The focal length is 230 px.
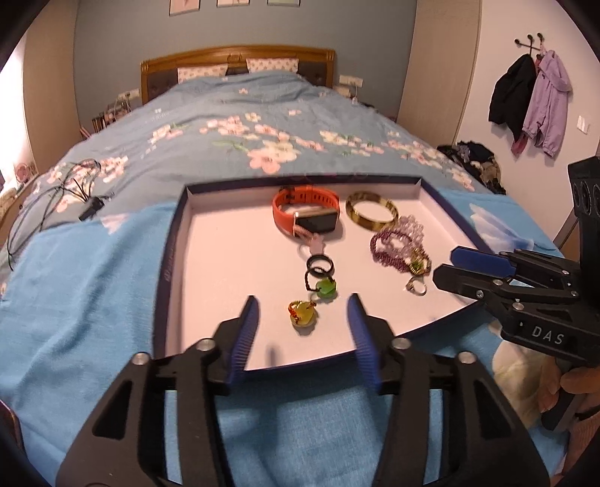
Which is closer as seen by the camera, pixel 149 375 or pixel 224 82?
pixel 149 375

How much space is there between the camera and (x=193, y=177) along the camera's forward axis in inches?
14.99

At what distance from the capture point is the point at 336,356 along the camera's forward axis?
0.355 feet

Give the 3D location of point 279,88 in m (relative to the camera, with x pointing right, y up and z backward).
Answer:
(-0.162, 1.080, -1.365)

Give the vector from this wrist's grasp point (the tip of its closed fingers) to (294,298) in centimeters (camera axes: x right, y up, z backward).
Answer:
(-0.6, -0.7, -3.6)

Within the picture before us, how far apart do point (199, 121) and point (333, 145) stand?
0.43 m

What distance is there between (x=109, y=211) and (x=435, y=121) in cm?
234.2

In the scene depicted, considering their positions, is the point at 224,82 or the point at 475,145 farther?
the point at 224,82

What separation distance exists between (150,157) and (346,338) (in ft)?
1.82

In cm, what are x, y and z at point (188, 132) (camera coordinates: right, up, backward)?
(-30.7, 29.2, -51.4)

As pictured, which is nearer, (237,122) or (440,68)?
(237,122)

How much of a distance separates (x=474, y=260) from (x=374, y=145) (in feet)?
2.24

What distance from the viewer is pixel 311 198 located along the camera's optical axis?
9.71 inches

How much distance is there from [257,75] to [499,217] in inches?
71.77

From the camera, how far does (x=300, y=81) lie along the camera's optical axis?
1.50m

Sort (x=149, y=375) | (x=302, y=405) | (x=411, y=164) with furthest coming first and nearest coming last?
(x=411, y=164)
(x=302, y=405)
(x=149, y=375)

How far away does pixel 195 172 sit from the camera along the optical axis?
38.8 centimetres

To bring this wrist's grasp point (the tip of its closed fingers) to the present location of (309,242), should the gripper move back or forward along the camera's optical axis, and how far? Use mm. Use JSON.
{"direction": "forward", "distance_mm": 72}

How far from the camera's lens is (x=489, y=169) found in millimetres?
1138

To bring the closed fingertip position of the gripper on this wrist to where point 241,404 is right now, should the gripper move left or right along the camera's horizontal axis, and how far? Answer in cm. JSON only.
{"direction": "left", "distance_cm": 3.6}

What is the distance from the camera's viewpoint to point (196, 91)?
125.4 centimetres

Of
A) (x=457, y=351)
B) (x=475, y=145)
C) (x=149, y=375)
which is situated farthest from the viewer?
(x=475, y=145)

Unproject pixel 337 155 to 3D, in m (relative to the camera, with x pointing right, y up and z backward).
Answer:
(0.089, 0.220, -0.558)

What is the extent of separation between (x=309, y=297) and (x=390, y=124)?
44.74 inches

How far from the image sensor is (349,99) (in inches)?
52.23

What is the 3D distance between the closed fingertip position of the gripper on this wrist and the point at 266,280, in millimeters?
54

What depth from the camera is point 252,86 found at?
4.465 feet
